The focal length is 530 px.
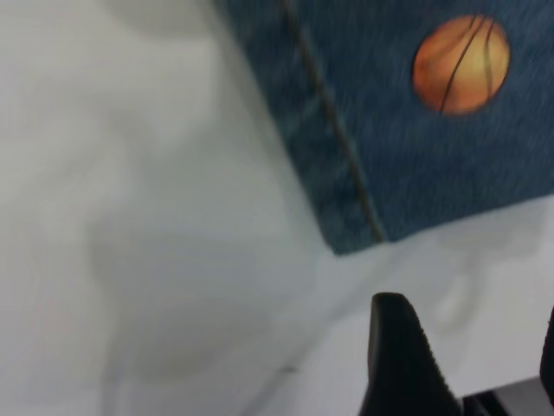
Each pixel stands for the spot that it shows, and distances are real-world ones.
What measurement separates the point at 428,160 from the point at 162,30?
8.5 cm

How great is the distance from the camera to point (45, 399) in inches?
7.17

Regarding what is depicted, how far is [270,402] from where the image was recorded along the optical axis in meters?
0.197

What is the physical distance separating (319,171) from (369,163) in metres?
0.015

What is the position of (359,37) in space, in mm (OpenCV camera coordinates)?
(21, -48, 145)

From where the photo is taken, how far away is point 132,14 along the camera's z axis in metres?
0.143

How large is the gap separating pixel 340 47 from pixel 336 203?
0.143ft

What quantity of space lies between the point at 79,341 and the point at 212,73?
0.098 m

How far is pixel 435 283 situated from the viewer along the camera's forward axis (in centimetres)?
19.1

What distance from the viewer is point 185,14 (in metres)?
0.146

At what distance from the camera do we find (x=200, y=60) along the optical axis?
0.150 metres

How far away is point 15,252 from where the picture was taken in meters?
0.162

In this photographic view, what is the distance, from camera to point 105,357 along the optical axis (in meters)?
0.180

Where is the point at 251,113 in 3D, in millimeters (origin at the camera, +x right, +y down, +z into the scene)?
(-9, -30, 158)

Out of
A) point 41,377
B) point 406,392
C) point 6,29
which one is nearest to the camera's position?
point 406,392

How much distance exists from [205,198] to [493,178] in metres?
0.089

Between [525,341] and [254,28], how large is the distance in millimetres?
156

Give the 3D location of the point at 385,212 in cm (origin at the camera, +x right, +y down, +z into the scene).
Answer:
(3.1, 0.0, 15.9)

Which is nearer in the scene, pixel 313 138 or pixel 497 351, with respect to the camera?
pixel 313 138

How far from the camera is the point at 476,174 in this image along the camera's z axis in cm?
16.3

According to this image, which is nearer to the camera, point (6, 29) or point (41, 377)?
point (6, 29)

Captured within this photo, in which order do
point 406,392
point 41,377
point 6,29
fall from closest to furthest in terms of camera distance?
point 406,392
point 6,29
point 41,377

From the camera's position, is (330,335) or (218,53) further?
(330,335)
